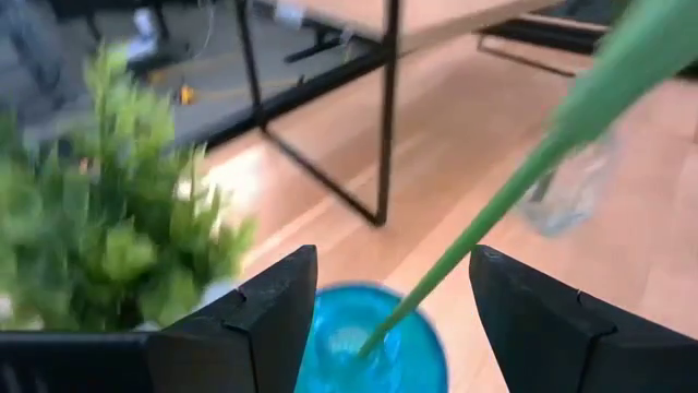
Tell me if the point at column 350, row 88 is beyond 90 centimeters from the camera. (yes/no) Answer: No
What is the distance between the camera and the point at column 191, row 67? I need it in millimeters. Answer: 3006 millimeters
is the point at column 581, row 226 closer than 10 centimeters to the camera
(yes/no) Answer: No
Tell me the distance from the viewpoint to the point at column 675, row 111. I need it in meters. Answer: 0.426 meters
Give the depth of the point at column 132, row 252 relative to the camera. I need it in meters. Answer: 0.123 meters
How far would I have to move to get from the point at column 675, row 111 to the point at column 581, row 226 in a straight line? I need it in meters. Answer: 0.278 meters
